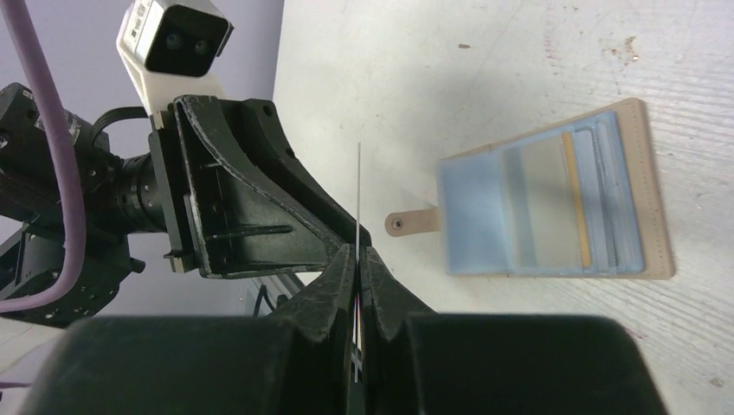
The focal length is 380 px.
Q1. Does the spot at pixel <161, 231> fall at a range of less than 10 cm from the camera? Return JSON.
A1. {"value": false}

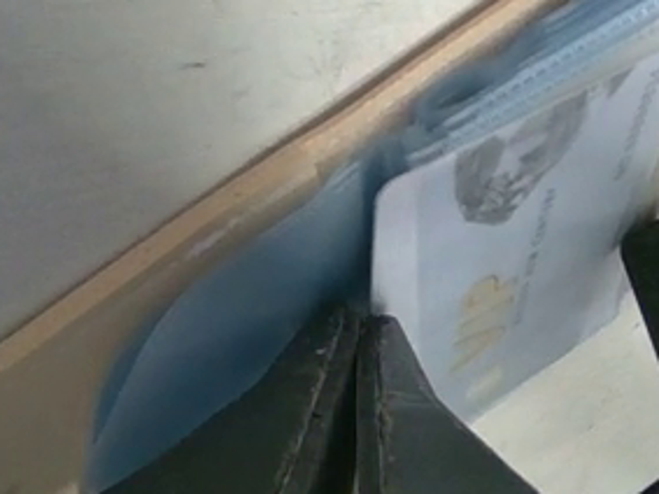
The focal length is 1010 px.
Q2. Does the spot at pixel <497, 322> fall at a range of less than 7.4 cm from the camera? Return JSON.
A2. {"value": false}

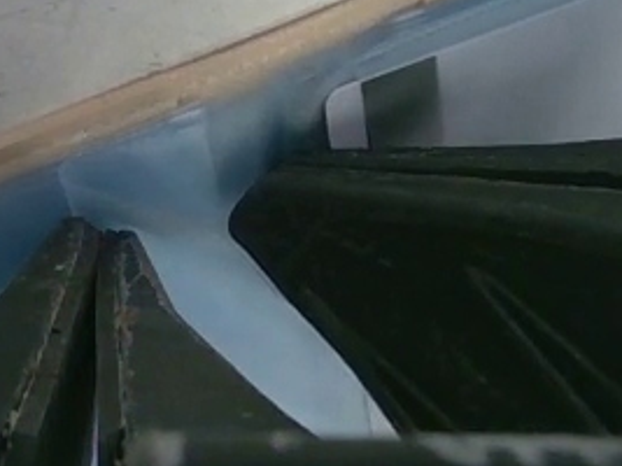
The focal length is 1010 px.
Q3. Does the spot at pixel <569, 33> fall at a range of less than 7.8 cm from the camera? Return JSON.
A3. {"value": false}

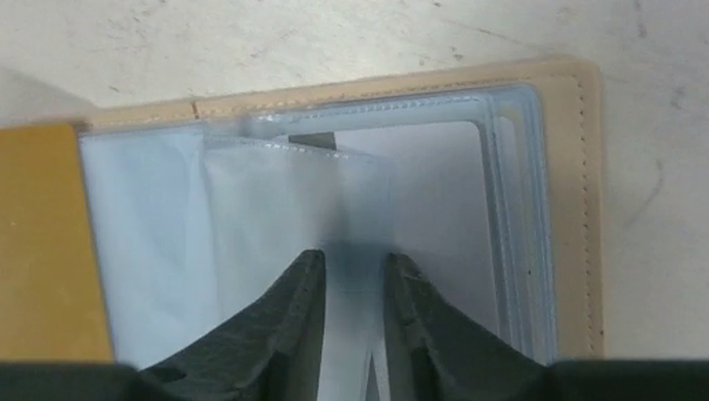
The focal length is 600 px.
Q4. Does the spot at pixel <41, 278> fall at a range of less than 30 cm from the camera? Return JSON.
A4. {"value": true}

